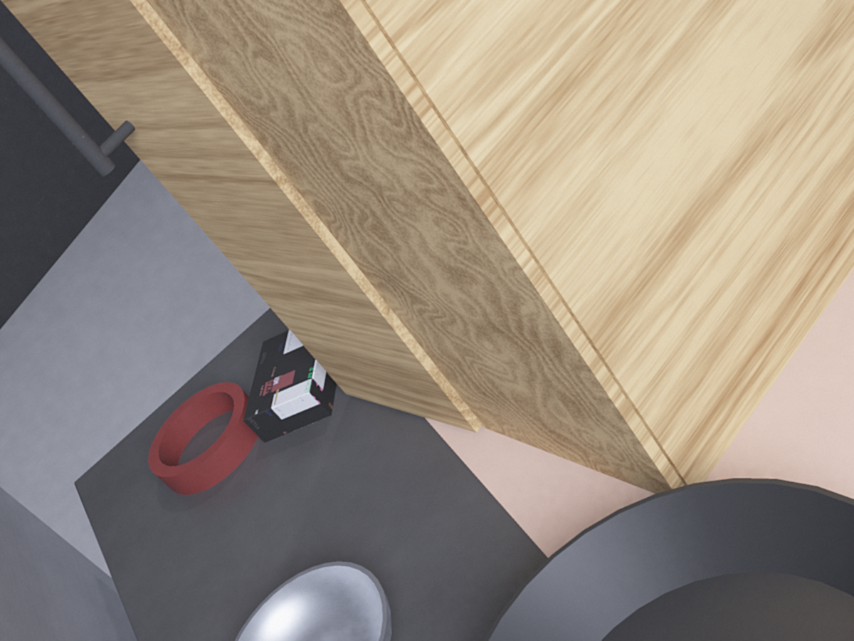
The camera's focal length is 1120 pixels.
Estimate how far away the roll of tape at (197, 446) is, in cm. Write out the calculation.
Real size ≈ 9.3 cm
Endpoints: (163, 481), (248, 396)
Size in pixels = √((248 - 163)² + (481 - 396)²) = 120 px
Depth = focal length · real size / size in pixels = 1120 · 9.3 / 120 = 86.8 cm
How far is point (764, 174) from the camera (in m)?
0.60
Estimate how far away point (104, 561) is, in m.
2.38
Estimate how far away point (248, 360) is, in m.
0.99
